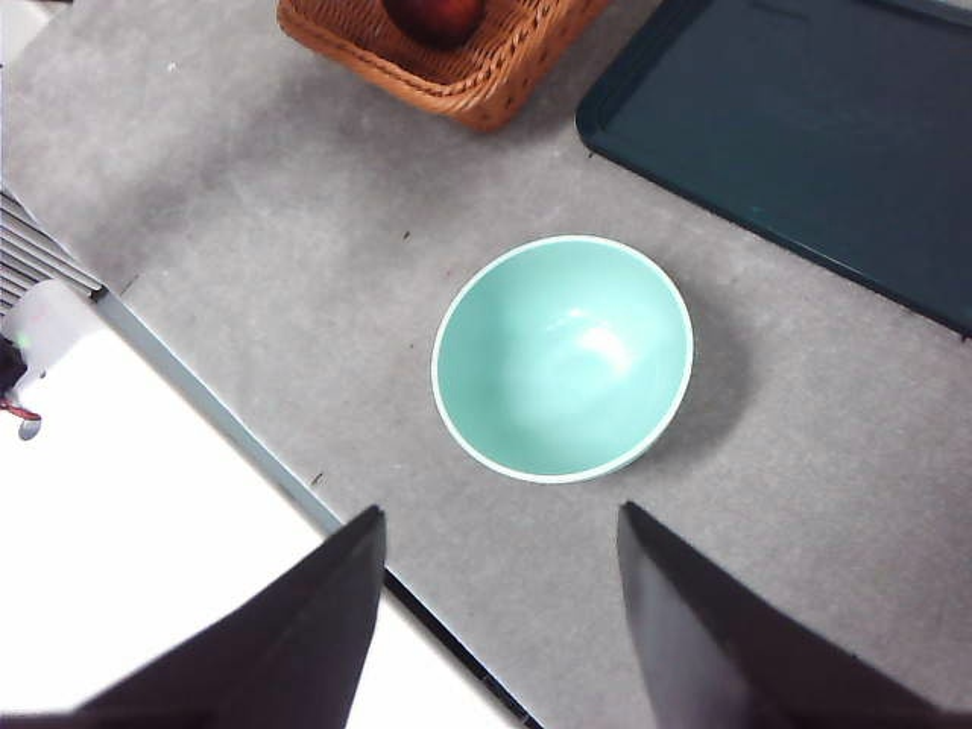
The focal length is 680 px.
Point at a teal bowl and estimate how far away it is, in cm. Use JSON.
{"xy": [562, 353], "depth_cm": 36.4}
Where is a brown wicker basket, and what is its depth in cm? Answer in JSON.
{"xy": [480, 82], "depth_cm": 37.5}
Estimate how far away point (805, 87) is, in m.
0.377
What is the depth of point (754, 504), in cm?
31.3
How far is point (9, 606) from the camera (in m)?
0.416
